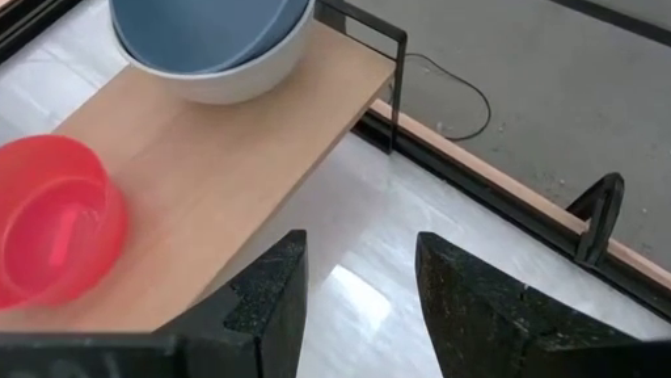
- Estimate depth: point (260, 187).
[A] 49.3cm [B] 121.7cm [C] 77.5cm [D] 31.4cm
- D
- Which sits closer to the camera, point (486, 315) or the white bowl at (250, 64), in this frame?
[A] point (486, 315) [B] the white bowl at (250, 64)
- A
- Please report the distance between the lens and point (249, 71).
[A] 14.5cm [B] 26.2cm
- B
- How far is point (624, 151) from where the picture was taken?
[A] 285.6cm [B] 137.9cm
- B
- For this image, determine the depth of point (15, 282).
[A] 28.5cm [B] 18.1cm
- A
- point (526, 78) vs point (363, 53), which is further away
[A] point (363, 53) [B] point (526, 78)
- B
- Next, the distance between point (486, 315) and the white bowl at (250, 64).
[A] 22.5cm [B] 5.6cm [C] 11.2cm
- A
